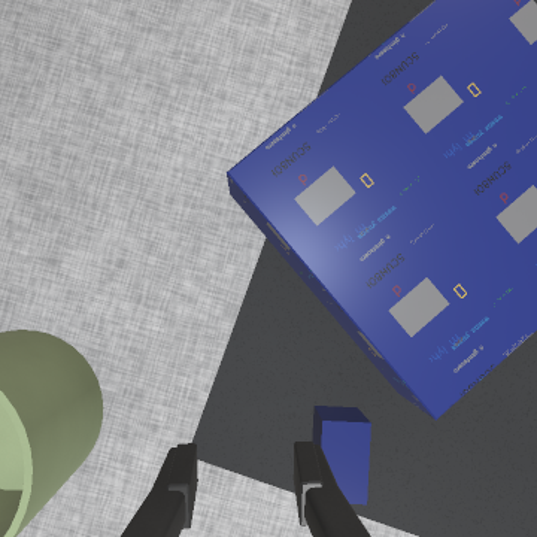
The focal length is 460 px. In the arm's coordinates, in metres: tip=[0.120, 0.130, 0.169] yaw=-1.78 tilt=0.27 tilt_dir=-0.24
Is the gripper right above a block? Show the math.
Block: at (345, 448)
Going straight down, the gripper lands at: (245, 378)
Error right in the picture ≈ 0.051 m
Error up in the picture ≈ -0.029 m
Picture right, in the arm's axes = (cos(yaw), sin(yaw)) = (cos(-1.78), sin(-1.78)) = (-0.208, -0.978)
Picture up, in the arm's axes = (-sin(yaw), cos(yaw)) = (0.978, -0.208)
Move = error right * picture right + error up * picture up = 0.051 * (-0.208, -0.978) + (-0.029) * (0.978, -0.208) = (-0.039, -0.044) m
Goal = tip + move = (0.120, 0.130) + (-0.039, -0.044) = (0.081, 0.086) m
Distance to move = sqrt((-0.039)^2 + (-0.044)^2) = 0.059 m
Lined up (within 0.02 m)? 0.059 >= 0.02, so no
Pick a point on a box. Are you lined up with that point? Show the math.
Box: at (455, 191)
Going straight down, the gripper lands at: (245, 378)
Error right in the picture ≈ 0.098 m
Error up in the picture ≈ 0.096 m
Picture right, in the arm's axes = (cos(yaw), sin(yaw)) = (cos(-1.78), sin(-1.78)) = (-0.208, -0.978)
Picture up, in the arm's axes = (-sin(yaw), cos(yaw)) = (0.978, -0.208)
Move = error right * picture right + error up * picture up = 0.098 * (-0.208, -0.978) + 0.096 * (0.978, -0.208) = (0.074, -0.116) m
Goal = tip + move = (0.120, 0.130) + (0.074, -0.116) = (0.194, 0.014) m
Distance to move = sqrt(0.074^2 + (-0.116)^2) = 0.138 m
Lined up (within 0.02 m)? 0.138 >= 0.02, so no
